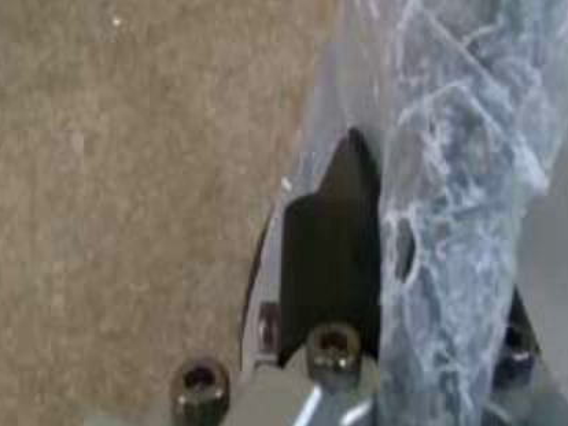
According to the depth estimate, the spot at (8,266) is 417 mm from the camera.
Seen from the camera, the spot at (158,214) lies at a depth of 425 mm.
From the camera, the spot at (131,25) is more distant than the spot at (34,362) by 71 mm.
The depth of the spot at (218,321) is 402 mm.
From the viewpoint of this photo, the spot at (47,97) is 454 mm away.
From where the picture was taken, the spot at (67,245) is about 420 mm away.
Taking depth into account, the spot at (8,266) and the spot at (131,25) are 147 mm apart.
